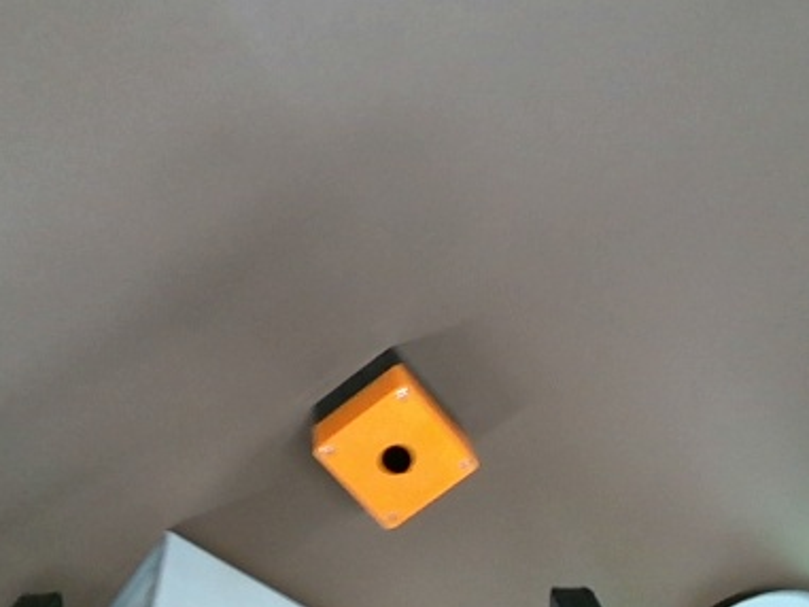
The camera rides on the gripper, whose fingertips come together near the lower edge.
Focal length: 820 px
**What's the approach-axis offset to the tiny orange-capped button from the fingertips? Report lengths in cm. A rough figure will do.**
34

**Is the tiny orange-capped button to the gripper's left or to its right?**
right

